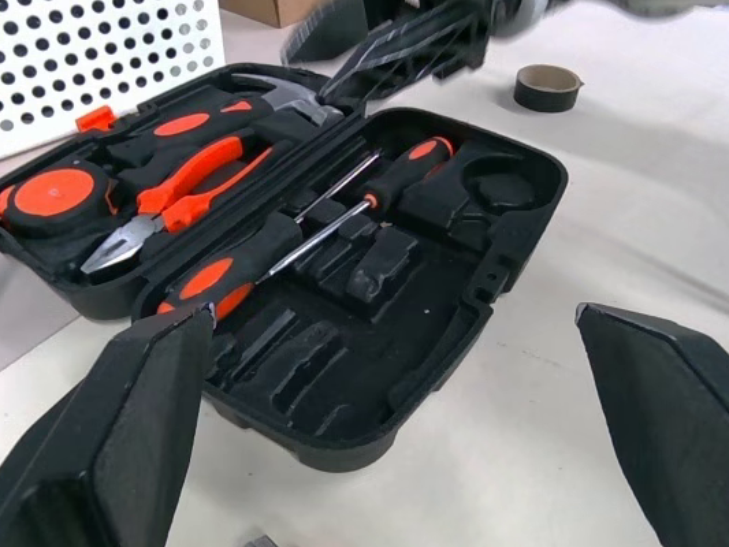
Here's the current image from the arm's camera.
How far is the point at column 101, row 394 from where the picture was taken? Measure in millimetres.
65
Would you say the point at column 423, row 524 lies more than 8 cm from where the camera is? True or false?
True
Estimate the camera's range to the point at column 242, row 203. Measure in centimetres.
30.4
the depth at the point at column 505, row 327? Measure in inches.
10.7
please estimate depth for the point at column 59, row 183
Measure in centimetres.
31.0
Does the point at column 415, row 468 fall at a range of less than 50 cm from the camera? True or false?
True
